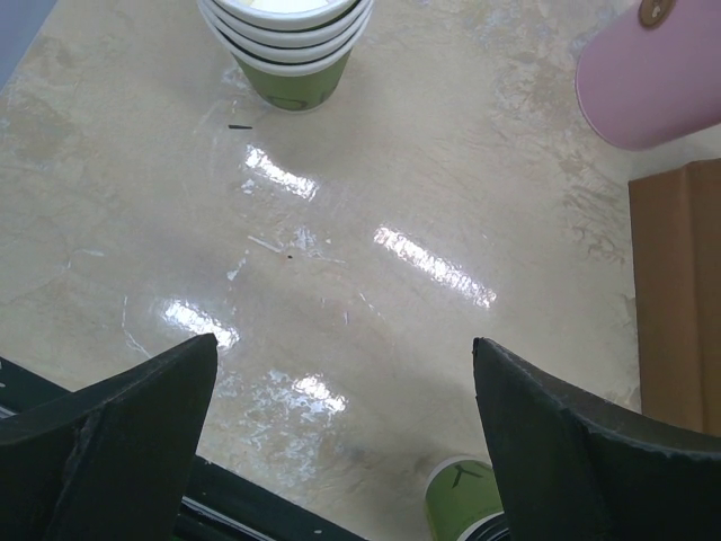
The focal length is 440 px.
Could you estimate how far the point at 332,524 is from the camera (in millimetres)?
336

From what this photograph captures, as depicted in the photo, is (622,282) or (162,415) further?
(622,282)

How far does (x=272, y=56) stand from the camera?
0.686ft

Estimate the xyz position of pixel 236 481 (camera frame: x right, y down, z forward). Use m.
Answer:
(-0.099, 0.156, 0.328)

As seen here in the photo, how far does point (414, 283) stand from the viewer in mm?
337

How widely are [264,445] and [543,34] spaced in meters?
0.385

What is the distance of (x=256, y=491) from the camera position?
33.0cm

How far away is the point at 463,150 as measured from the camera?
33.8 cm

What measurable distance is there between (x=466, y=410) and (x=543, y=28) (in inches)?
12.09

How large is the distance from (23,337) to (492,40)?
0.410 m

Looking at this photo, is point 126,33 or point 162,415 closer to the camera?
point 162,415

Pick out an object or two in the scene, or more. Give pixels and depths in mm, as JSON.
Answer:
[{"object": "greenish cup", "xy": [460, 508], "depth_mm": 267}]

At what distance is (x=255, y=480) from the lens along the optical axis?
0.327 metres

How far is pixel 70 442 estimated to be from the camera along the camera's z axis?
0.074 meters

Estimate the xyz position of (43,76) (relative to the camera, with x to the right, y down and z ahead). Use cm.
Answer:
(-22.6, -13.8, 30.2)

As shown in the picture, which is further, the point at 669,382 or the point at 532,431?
the point at 669,382

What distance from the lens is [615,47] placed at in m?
0.301

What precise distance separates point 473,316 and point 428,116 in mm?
157
